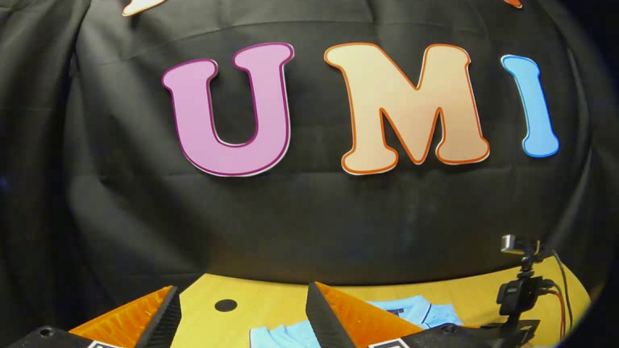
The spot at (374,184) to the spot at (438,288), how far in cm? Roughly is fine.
34
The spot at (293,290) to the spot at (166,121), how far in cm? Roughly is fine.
55
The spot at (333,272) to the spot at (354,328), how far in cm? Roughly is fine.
50
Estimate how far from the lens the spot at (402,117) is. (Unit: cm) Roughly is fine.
46
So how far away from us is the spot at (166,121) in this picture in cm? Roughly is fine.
51
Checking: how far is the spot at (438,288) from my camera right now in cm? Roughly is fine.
50
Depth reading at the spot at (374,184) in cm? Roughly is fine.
49
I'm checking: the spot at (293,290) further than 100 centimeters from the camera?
no
